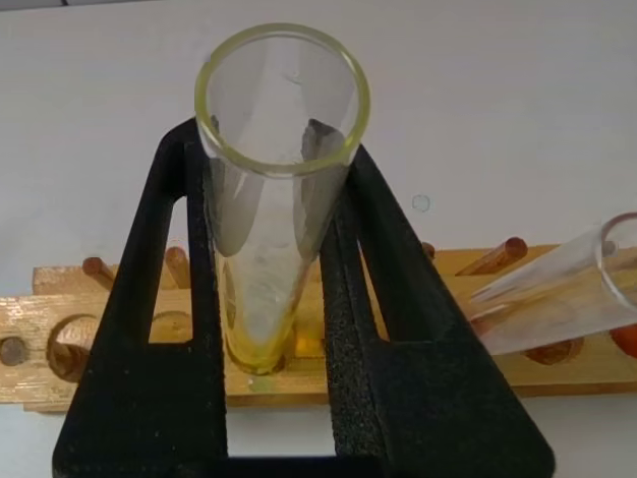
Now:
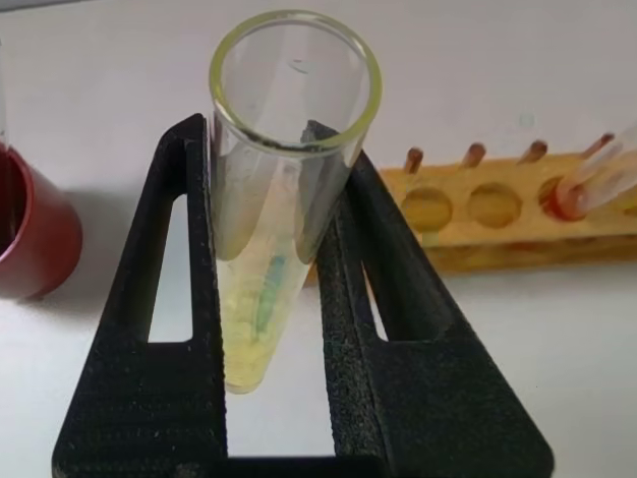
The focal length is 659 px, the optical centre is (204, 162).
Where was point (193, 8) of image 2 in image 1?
[29, 38]
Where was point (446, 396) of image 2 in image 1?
on the gripper
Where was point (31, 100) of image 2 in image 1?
out of view
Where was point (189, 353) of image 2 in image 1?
on the gripper
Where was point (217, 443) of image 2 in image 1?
on the gripper
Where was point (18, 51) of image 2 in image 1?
out of view
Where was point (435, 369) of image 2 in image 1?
on the gripper
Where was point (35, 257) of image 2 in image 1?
out of view
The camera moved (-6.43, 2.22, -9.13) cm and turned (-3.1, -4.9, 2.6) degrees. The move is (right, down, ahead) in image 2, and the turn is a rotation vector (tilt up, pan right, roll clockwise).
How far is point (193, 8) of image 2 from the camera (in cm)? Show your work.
Match in image 1: (29, 38)
Lens distortion: small
Corrected for the turn = (29, 38) rotated by (3.1, 4.9, -2.6) degrees = (80, 10)
Parallax in x = 80 − 193 = -113 px
Pixels from centre = 80 − 204 = -124 px
Depth = (focal length × move right − pixels from centre × move ahead) / parallax = (659 × (-6.43) − (-124) × (-9.13)) / (-113) = (-4237.37 − 1132.12) / (-113) = -5369.49 / (-113) = 47.5 cm
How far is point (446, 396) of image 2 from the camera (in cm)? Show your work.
Match in image 1: it moves with the camera, so can't triangulate
Depth by eye ≈ 7.3 cm
